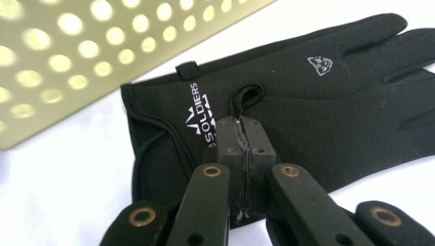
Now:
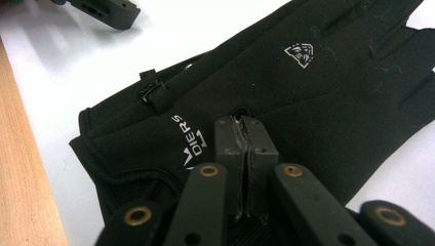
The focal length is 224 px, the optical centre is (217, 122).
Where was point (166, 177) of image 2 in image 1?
moved
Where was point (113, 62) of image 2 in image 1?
out of view
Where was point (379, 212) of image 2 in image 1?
on the gripper
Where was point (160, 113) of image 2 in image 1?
moved
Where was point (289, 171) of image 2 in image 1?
on the gripper
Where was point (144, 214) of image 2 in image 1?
on the gripper
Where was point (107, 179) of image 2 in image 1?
moved
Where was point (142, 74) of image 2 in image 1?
out of view
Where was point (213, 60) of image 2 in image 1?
moved
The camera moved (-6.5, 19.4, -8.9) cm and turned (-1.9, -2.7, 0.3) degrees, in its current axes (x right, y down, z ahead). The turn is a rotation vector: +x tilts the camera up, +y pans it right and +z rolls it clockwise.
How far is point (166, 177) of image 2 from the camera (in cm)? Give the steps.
Match in image 1: it moved, so can't triangulate
Estimated depth ≈ 9.7 cm
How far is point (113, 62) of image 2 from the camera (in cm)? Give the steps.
Match in image 1: out of view, so can't triangulate
Estimated depth ≈ 16.5 cm
